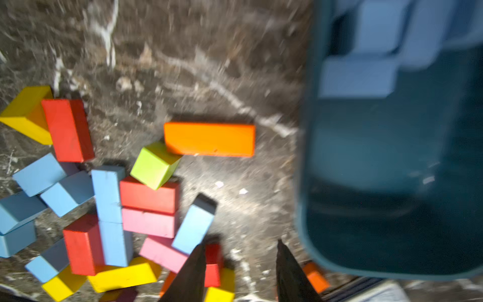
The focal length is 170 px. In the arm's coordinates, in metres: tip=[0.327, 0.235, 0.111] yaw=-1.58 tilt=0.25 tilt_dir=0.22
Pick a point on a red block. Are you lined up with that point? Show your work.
Red block: at (66, 118)
Going straight down, the gripper lands at: (245, 183)
Offset right in the image ≈ -0.177 m
Offset up in the image ≈ 0.065 m
Image right, in the arm's axes = (cos(yaw), sin(yaw)) = (cos(-1.58), sin(-1.58)) = (-0.009, -1.000)
Image up, in the arm's axes = (-sin(yaw), cos(yaw)) = (1.000, -0.009)
Move = offset right × image right + offset up × image up = -0.177 × (-0.009, -1.000) + 0.065 × (1.000, -0.009) = (0.067, 0.176) m
Goal = tip + move = (0.327, 0.235) + (0.067, 0.176) = (0.394, 0.411) m
Distance to move = √(0.067² + 0.176²) = 0.188 m
Lined up (within 0.02 m)? 0.188 ≥ 0.02, so no
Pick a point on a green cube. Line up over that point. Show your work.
Green cube: at (156, 162)
Going straight down, the gripper lands at: (245, 183)
Offset right in the image ≈ -0.081 m
Offset up in the image ≈ 0.028 m
Image right, in the arm's axes = (cos(yaw), sin(yaw)) = (cos(-1.58), sin(-1.58)) = (-0.009, -1.000)
Image up, in the arm's axes = (-sin(yaw), cos(yaw)) = (1.000, -0.009)
Move = offset right × image right + offset up × image up = -0.081 × (-0.009, -1.000) + 0.028 × (1.000, -0.009) = (0.029, 0.081) m
Goal = tip + move = (0.327, 0.235) + (0.029, 0.081) = (0.356, 0.316) m
Distance to move = √(0.029² + 0.081²) = 0.086 m
Lined up already (within 0.02 m)? 0.086 ≥ 0.02, so no
